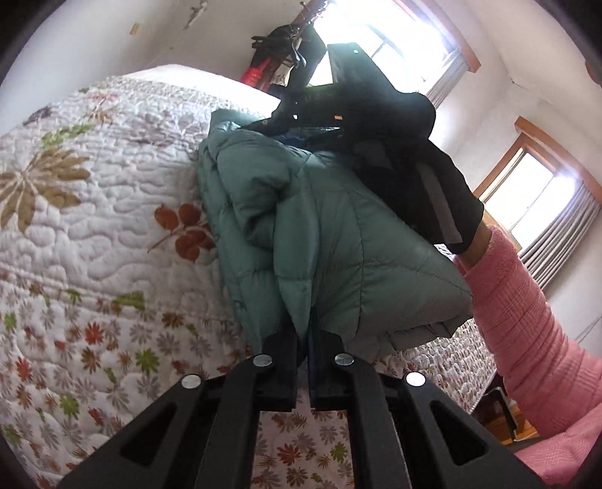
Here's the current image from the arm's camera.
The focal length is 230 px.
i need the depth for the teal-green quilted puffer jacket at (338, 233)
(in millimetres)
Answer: 118 millimeters
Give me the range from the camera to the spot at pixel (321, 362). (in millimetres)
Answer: 79 millimeters
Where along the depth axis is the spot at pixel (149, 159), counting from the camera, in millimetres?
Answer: 195 millimeters
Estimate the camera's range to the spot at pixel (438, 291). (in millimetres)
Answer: 126 millimeters
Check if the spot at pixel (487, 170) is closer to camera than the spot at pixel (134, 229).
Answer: no
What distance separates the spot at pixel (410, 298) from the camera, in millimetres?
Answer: 120 millimeters
